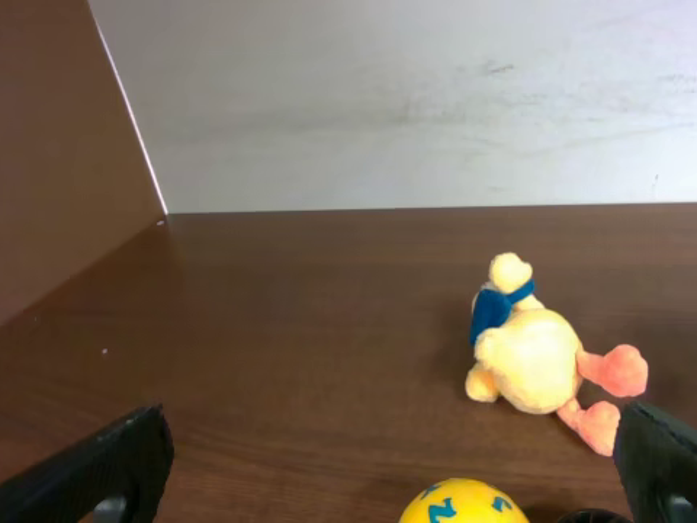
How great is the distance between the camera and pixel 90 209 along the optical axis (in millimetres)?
658

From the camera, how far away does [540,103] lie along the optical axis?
531 mm

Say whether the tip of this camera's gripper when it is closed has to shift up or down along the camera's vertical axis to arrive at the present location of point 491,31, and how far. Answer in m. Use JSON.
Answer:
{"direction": "up", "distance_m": 0.290}

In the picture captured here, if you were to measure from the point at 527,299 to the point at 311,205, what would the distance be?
1.427ft

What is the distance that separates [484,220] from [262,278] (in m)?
0.28

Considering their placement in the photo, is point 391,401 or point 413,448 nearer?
point 413,448

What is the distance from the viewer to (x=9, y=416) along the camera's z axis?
40.8 centimetres

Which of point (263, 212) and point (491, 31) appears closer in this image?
point (491, 31)

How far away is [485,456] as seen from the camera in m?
0.28

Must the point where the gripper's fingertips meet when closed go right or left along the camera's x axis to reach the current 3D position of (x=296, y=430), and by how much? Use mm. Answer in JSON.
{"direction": "left", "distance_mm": 44}

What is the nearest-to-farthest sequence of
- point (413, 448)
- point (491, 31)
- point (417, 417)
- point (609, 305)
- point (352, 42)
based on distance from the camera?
point (413, 448) → point (417, 417) → point (609, 305) → point (491, 31) → point (352, 42)

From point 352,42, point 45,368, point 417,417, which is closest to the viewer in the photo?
point 417,417

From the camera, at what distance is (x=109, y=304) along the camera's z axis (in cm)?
55.2

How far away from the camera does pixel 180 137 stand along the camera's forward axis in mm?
712

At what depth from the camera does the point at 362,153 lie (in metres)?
0.63

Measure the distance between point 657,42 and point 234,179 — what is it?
1.853ft

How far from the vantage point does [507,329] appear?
0.29m

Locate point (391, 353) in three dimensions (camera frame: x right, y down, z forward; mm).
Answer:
(36, 76, 389)

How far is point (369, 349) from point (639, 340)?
0.21 m

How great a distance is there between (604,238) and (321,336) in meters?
0.32

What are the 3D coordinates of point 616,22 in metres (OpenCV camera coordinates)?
(0.281, -0.252, 0.466)

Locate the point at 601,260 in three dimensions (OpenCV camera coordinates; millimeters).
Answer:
(256, -1, 452)

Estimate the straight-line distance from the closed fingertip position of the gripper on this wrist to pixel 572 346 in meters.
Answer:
0.23

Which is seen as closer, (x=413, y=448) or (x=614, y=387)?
(x=614, y=387)

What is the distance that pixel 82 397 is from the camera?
1.357 feet

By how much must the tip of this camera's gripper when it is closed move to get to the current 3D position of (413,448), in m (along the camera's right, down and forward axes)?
(0.033, 0.087, 0.207)

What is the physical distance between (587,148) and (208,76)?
0.50 m
